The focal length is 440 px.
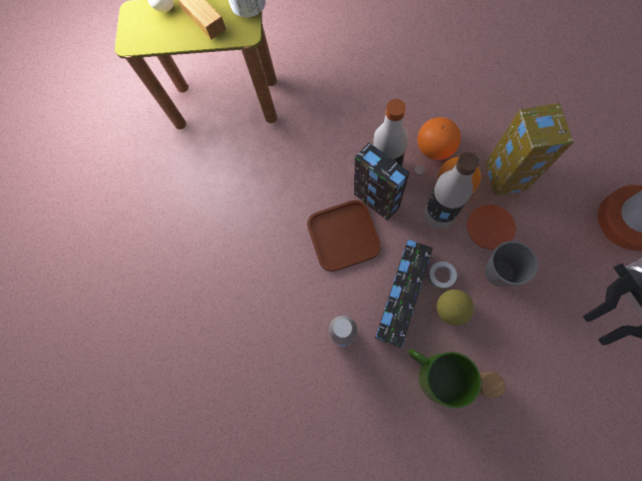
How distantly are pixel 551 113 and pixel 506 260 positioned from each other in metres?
0.270

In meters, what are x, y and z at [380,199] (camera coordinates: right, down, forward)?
(0.110, -0.075, 0.805)

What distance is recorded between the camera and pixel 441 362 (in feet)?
2.570

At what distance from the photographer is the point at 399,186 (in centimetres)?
73.6

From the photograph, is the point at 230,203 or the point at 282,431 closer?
the point at 282,431

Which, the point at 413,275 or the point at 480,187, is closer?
the point at 413,275

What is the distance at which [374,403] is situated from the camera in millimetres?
775

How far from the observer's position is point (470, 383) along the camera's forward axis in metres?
0.742

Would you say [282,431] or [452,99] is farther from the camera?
[452,99]

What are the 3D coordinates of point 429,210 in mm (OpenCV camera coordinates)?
(203, -55, 815)

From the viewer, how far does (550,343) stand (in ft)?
2.571

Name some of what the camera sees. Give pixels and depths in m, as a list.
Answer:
- cylinder (492, 385): 0.732 m
- box (528, 148): 0.701 m
- bottle (451, 192): 0.710 m
- coaster (491, 226): 0.848 m

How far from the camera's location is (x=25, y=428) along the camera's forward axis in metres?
0.805

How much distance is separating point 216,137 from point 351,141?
295mm

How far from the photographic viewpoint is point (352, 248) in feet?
2.811

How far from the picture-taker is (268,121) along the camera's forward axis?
94.9cm

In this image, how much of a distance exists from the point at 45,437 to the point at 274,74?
0.840 m

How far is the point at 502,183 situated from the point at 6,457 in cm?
104.0
